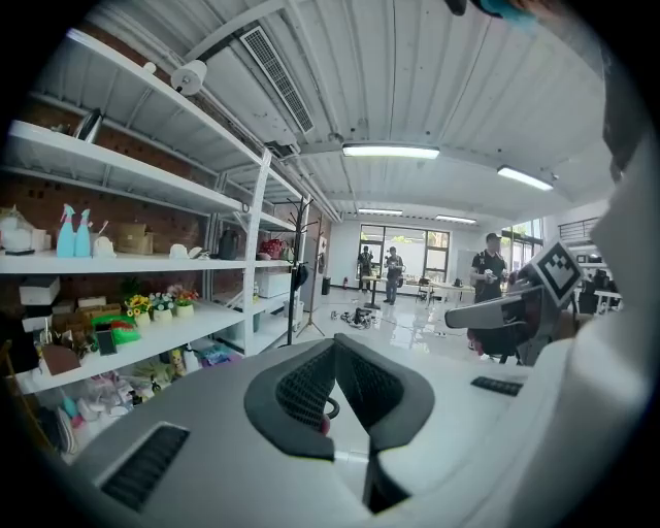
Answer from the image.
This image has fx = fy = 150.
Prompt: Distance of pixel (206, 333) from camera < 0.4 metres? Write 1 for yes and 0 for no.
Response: 0

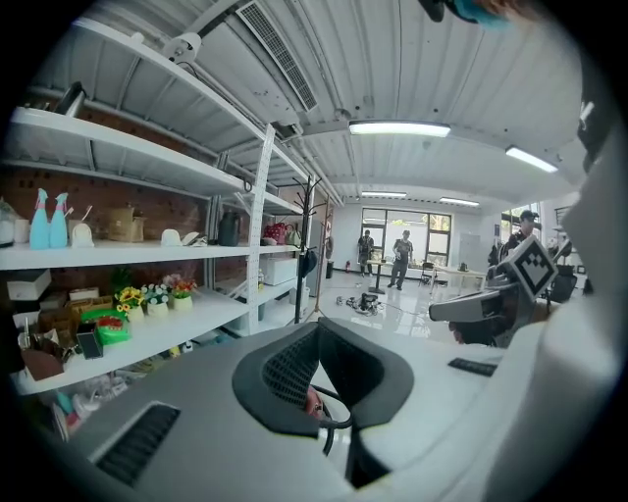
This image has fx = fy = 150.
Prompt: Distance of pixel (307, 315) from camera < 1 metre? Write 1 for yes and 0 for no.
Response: 0

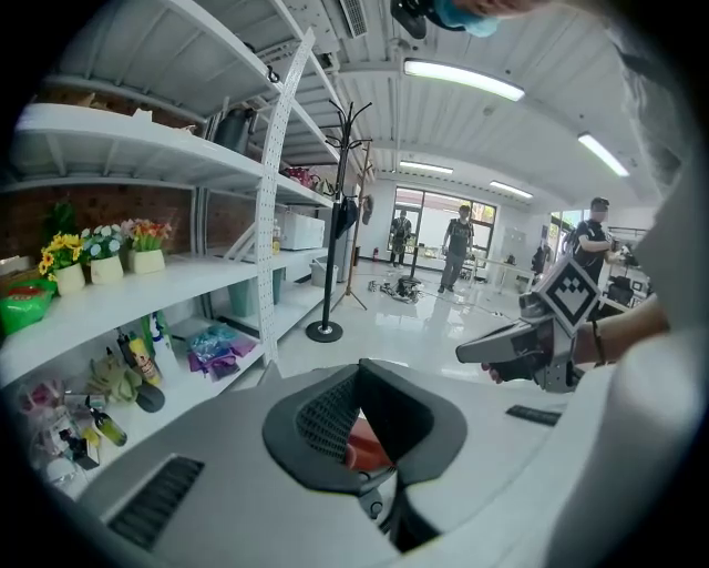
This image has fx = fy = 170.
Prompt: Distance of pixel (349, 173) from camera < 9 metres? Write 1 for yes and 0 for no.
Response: 1

